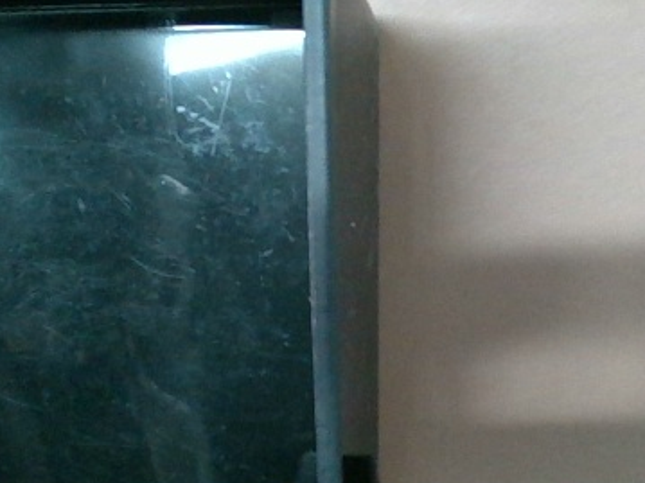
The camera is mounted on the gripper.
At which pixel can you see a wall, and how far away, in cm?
327,225, 11.4 centimetres
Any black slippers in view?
nope
